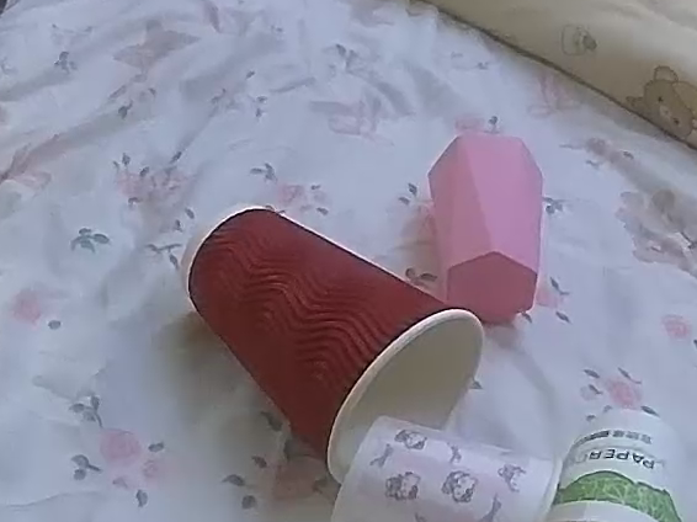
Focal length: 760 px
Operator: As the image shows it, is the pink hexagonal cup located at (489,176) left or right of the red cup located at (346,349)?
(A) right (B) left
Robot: (A)
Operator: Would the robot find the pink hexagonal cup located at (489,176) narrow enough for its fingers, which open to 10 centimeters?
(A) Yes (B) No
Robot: (A)
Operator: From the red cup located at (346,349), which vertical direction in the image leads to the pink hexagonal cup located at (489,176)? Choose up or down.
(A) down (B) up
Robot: (B)
